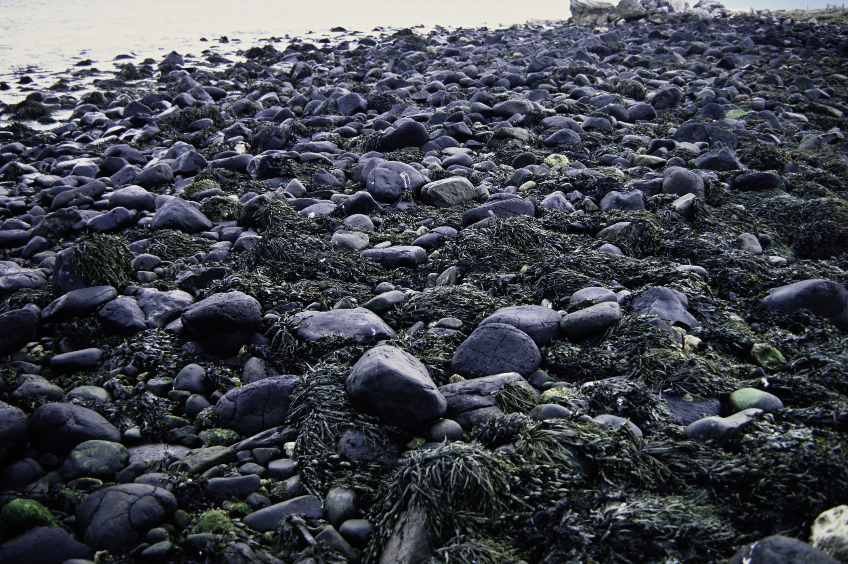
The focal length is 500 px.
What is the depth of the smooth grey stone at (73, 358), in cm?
344.7
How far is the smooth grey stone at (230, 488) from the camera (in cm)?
246.1
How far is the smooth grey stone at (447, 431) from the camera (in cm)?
266.6
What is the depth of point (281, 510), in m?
2.305
